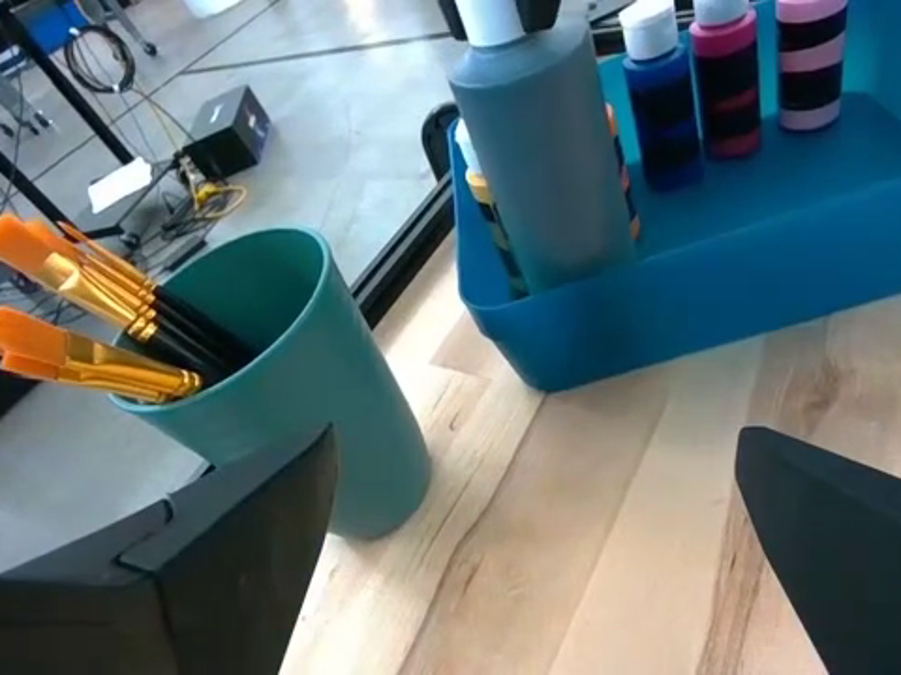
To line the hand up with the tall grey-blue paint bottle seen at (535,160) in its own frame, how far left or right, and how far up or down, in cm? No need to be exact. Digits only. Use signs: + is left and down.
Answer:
(-1, -4)
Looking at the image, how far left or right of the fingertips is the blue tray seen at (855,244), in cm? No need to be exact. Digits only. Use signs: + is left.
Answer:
-13
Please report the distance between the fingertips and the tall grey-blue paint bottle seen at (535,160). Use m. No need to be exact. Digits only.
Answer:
0.13
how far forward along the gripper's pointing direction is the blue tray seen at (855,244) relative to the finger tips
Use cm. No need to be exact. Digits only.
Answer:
14
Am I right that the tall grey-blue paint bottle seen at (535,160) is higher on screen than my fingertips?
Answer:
yes
